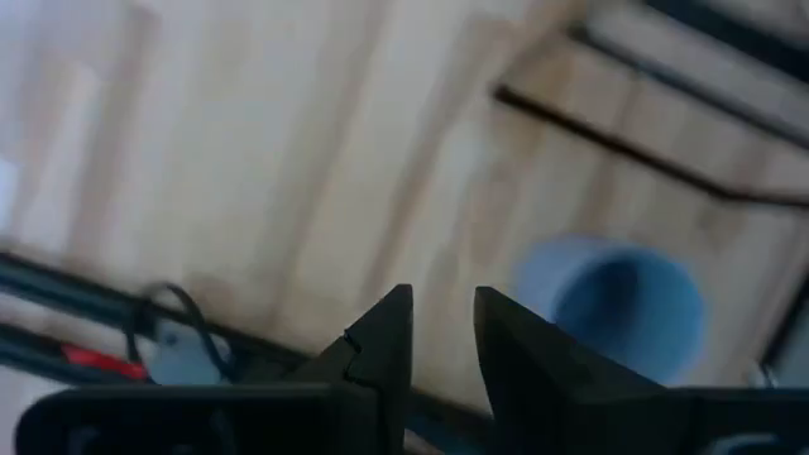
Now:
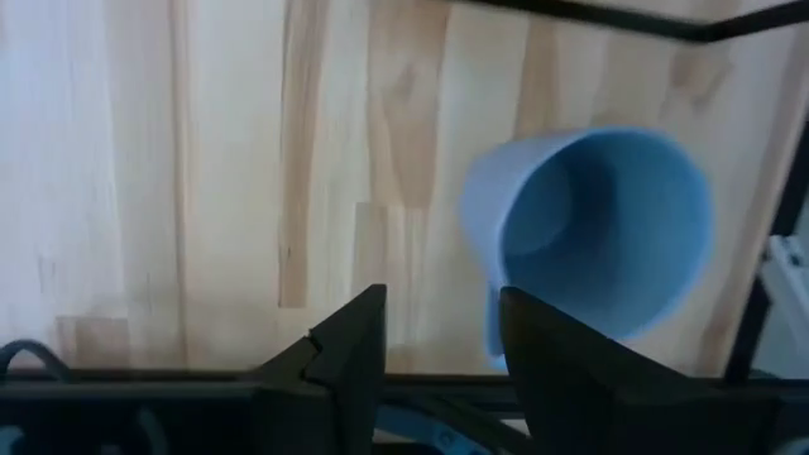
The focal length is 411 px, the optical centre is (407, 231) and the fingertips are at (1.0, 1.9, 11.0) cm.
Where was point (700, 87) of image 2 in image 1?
[720, 233]
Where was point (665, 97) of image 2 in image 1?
[690, 233]
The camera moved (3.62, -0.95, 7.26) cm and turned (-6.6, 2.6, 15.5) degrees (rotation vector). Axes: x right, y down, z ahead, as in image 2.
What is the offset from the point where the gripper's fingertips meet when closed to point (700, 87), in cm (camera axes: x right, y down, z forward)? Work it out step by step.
Match in image 1: (720, 233)
Lens distortion: small
Corrected for the turn = (720, 233) rotated by (6.6, -2.6, -15.5) degrees = (680, 106)
Disparity in x = 680 − 700 = -20 px
Pixels from centre = 680 − 407 = 273 px
Depth = (focal length × move right − pixels from centre × move ahead) ÷ disparity = (411 × 3.62 − 273 × 7.26) ÷ (-20) = (1487.82 − 1981.98) ÷ (-20) = -494.16 ÷ (-20) = 24.7 cm
Right of the camera ≈ 17.8 cm
Down from the camera ≈ -8.8 cm
Offset = (right, down, depth) − fingertips = (17.8, -8.8, 24.7) − (1.0, 1.9, 11.0) = (16.8, -10.7, 13.7) cm
Is that point where the fingertips would close? no
